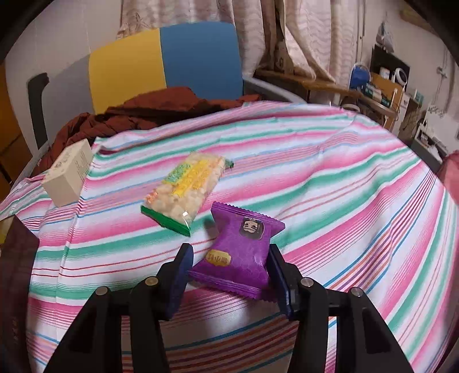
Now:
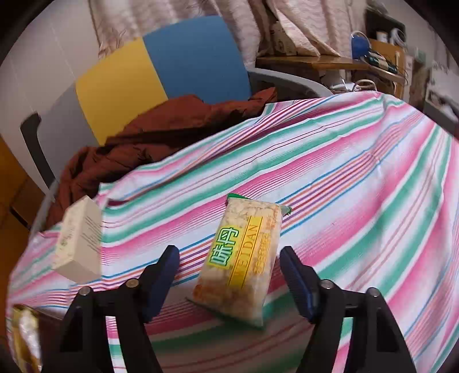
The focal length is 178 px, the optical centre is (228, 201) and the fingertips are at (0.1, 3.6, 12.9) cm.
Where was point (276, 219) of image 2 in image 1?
[218, 164]
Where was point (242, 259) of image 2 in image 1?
[187, 180]
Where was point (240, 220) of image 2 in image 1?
[193, 161]
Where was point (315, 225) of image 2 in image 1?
[250, 178]
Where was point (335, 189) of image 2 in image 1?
[275, 160]
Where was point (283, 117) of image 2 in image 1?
[253, 112]
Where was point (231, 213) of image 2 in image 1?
[188, 158]
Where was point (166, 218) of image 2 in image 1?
[142, 164]
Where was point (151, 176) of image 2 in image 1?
[139, 136]
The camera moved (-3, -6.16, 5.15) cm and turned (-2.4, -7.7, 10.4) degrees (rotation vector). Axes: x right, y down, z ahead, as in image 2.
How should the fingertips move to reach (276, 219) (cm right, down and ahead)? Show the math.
Match in image 1: (218, 164)
Lens distortion: small
Without the rotation = (218, 164) rotated by (2.4, 7.7, -10.4) degrees = (235, 156)
Shift in y = 156 - 219 = -63 px
Pixels from centre = 156 - 201 = -45 px
Depth = (focal length * move down - pixels from centre * move ahead) / shift = (178 * (-6.16) - (-45) * 5.15) / (-63) = (-1096.48 - (-231.75)) / (-63) = -864.73 / (-63) = 13.7 cm
Right of the camera ≈ 3.9 cm
Down from the camera ≈ 1.5 cm
From the fingertips = (right, down, depth) - fingertips = (3.9, 1.5, 13.7) - (0.1, 3.6, 12.9) = (3.8, -2.1, 0.8) cm
Between the fingers? no
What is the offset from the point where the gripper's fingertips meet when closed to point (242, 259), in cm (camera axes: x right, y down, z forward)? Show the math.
Match in image 1: (187, 180)
Lens distortion: small
Without the rotation = (187, 180) rotated by (2.4, 7.7, -10.4) degrees = (208, 178)
Shift in y = 178 - 259 = -81 px
Pixels from centre = 178 - 201 = -23 px
Depth = (focal length * move down - pixels from centre * move ahead) / shift = (178 * (-6.16) - (-23) * 5.15) / (-81) = (-1096.48 - (-118.45)) / (-81) = -978.03 / (-81) = 12.1 cm
Right of the camera ≈ 1.0 cm
Down from the camera ≈ 4.2 cm
From the fingertips = (right, down, depth) - fingertips = (1.0, 4.2, 12.1) - (0.1, 3.6, 12.9) = (0.9, 0.6, -0.8) cm
Between the fingers? yes
